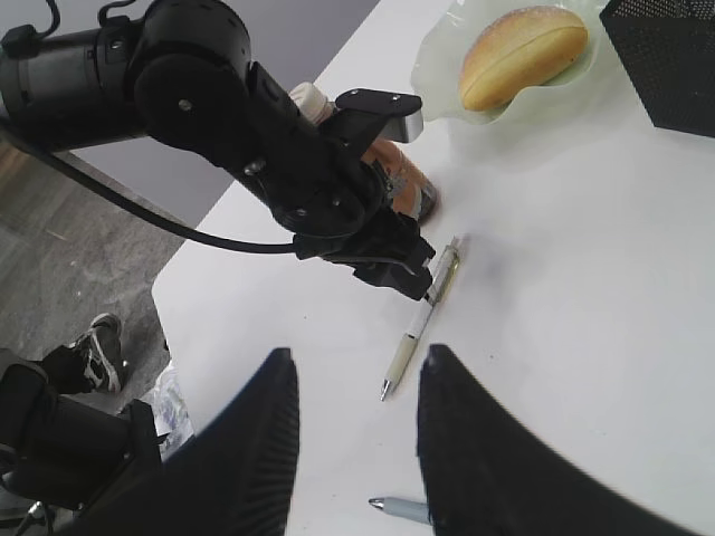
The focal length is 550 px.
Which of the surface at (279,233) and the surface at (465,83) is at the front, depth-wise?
the surface at (465,83)
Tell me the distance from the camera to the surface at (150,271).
about 281.6 centimetres
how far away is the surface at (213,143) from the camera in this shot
about 28.8 centimetres
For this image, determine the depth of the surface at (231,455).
about 7.7 centimetres
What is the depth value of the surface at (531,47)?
about 45.5 centimetres
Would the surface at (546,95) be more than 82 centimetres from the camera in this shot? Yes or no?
no
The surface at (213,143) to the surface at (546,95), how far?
about 27.5 centimetres
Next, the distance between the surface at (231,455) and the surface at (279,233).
about 59.8 centimetres
